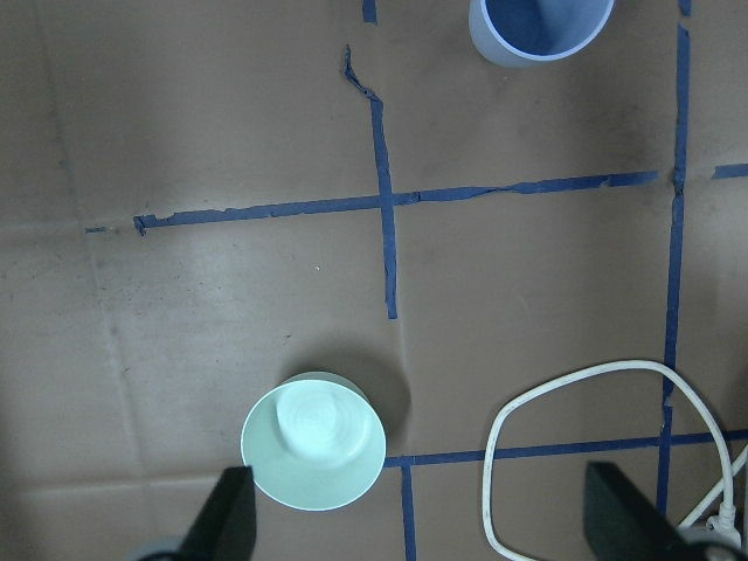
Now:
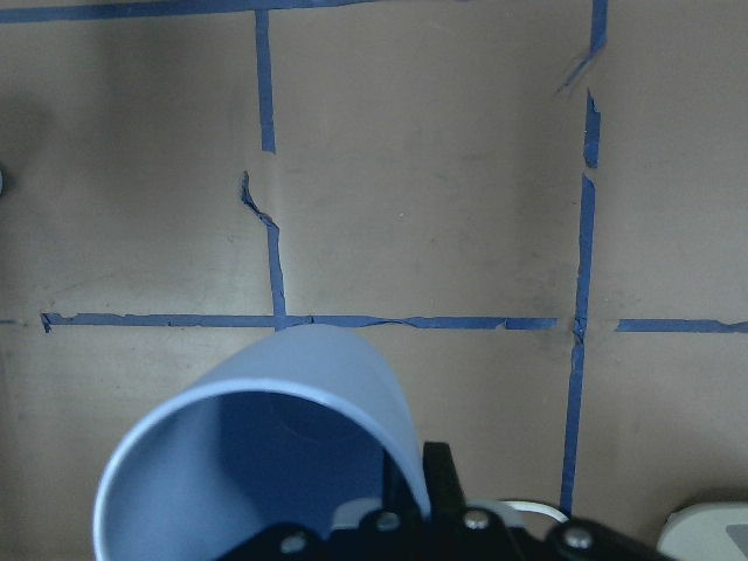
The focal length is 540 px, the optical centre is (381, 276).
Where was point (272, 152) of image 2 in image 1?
[374, 23]
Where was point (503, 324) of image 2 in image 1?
[606, 181]
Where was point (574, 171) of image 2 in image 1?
[669, 20]
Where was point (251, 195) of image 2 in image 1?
[354, 69]
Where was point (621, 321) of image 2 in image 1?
[717, 169]
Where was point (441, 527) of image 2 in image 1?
on the gripper
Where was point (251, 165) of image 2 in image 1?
[353, 37]
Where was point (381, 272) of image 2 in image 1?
[486, 140]
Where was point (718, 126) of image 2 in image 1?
out of view
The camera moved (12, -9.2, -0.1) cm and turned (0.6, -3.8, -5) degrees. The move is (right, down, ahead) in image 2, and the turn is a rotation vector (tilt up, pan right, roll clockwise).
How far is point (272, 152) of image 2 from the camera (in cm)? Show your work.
Same point in image 1: (374, 23)
Lens distortion: small
Corrected for the turn = (374, 23) rotated by (-0.6, 3.8, 5) degrees = (432, 31)
Parallax in x = 432 − 272 = 160 px
Pixels from centre = 432 − 381 = 51 px
Depth = (focal length × move right − pixels from centre × move ahead) ÷ parallax = (540 × 12 − 51 × (-0.1)) ÷ 160 = (6480 − (-5.1)) ÷ 160 = 6485.1 ÷ 160 = 40.5 cm
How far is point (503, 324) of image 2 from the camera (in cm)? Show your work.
Same point in image 1: (606, 181)
Lens distortion: small
Corrected for the turn = (606, 181) rotated by (-0.6, 3.8, 5) degrees = (656, 206)
Parallax in x = 656 − 503 = 153 px
Pixels from centre = 656 − 381 = 275 px
Depth = (focal length × move right − pixels from centre × move ahead) ÷ parallax = (540 × 12 − 275 × (-0.1)) ÷ 153 = (6480 − (-27.5)) ÷ 153 = 6507.5 ÷ 153 = 42.5 cm
